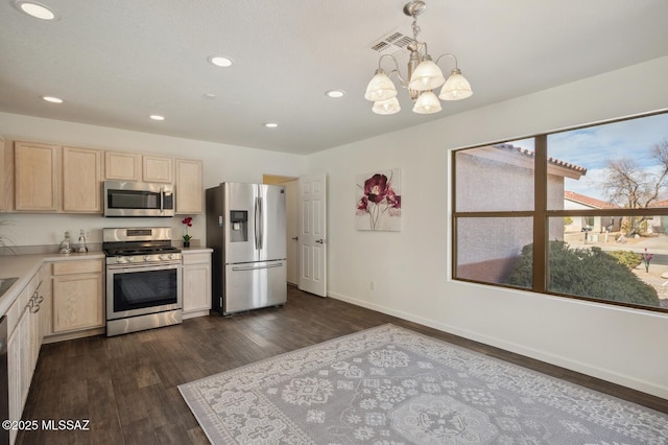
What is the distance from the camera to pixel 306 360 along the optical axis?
2994mm

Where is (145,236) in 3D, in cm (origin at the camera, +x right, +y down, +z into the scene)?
(-251, 19, 437)

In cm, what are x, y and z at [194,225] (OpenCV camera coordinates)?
(-206, 4, 486)

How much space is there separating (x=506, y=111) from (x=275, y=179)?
4814 mm

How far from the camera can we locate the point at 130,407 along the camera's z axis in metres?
2.28

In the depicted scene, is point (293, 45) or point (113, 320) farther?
point (113, 320)

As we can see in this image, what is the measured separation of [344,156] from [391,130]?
106 centimetres

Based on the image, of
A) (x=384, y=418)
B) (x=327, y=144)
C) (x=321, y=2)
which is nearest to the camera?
(x=321, y=2)

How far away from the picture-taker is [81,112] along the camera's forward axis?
11.7ft

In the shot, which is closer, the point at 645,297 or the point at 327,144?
the point at 645,297

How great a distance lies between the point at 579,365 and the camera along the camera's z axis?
278 cm

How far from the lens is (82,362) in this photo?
9.80ft

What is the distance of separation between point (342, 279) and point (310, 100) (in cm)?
295

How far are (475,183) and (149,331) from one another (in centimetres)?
411

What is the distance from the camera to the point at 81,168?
148 inches

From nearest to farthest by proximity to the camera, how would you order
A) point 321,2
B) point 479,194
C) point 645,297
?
point 321,2, point 645,297, point 479,194

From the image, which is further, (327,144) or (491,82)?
(327,144)

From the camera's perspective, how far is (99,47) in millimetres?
2234

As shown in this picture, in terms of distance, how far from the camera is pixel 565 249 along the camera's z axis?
9.77ft

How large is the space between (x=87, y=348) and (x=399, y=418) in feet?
10.4

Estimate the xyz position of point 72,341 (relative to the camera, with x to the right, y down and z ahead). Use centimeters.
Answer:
(-283, 128, 355)

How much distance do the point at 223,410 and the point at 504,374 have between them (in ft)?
7.29

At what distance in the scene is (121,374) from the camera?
2762 mm
